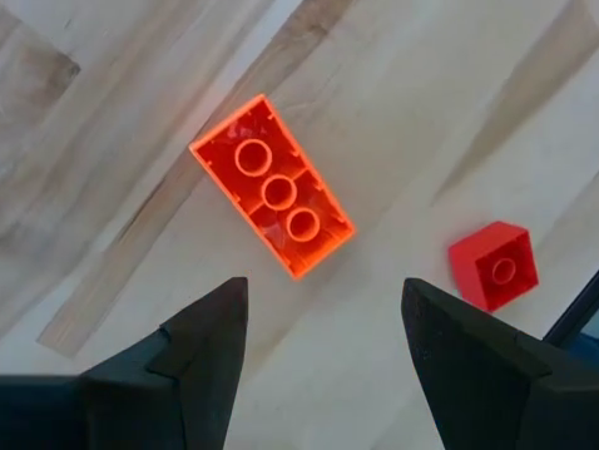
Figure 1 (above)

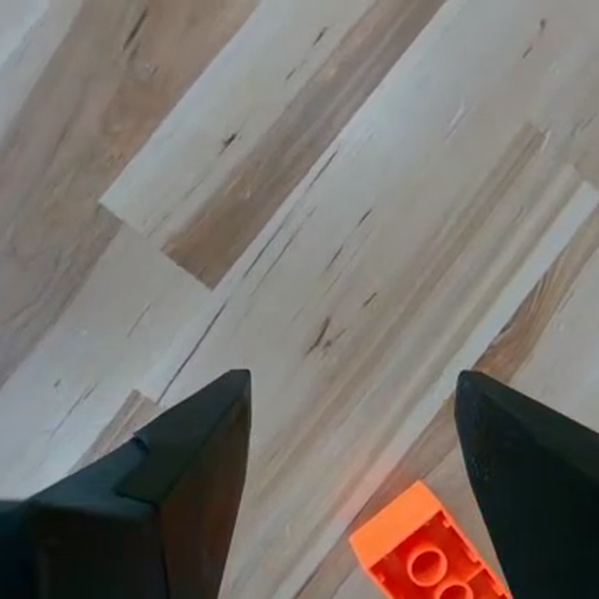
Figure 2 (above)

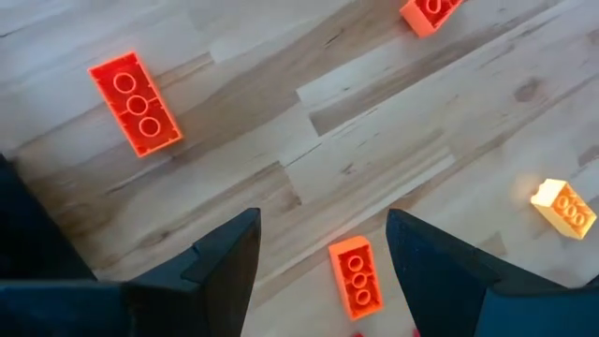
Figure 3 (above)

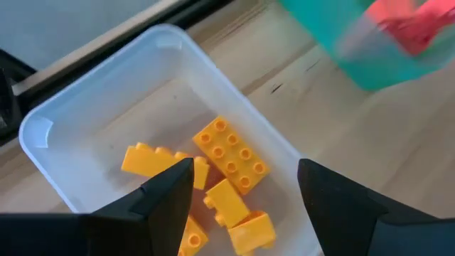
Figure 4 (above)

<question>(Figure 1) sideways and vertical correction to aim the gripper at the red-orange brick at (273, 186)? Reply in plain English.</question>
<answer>Centering the claw on the red-orange brick at (273, 186) means moving it 0.018 m left and 0.018 m up.</answer>
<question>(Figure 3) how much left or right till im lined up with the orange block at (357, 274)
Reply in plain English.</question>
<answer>The lateral offset of the orange block at (357, 274) from the gripper fingertips is 0.037 m right.</answer>
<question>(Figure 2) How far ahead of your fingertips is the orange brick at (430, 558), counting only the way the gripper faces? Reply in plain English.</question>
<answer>The axial distance from the jaws to the orange brick at (430, 558) is 0.040 m.</answer>
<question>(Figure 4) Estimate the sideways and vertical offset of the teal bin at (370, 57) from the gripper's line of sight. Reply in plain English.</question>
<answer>To face the teal bin at (370, 57) head-on, the hand should translate 0.117 m right and 0.047 m up.</answer>
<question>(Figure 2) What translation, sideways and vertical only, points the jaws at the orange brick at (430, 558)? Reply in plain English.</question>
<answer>The lateral and vertical move bringing the gripper in line with the orange brick at (430, 558) is 0.028 m right and 0.082 m down.</answer>
